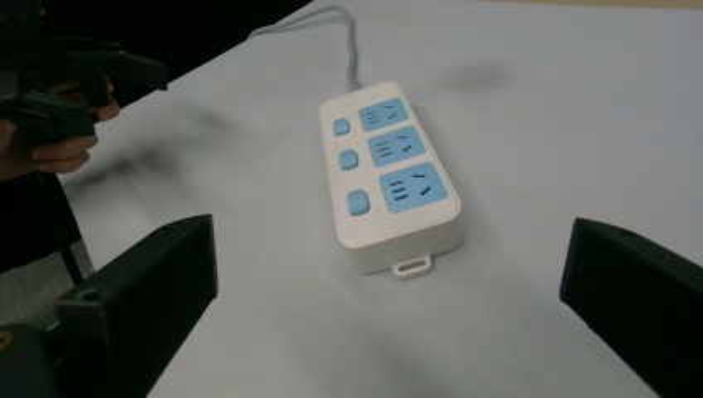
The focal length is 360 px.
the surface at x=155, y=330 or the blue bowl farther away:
not in the image
